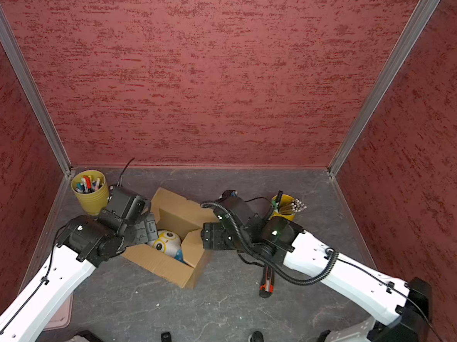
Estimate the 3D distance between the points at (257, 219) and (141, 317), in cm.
50.3
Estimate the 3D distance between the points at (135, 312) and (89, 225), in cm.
48.4
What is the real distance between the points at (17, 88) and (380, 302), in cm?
111.5
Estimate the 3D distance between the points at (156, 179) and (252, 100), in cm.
49.6
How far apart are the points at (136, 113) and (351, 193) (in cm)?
92.6
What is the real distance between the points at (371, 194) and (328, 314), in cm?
47.4
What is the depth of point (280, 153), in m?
1.201
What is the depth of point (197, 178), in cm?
120.4
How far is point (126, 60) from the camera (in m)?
0.890
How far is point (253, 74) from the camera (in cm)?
92.4
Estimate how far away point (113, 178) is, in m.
1.202
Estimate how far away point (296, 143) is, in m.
1.161
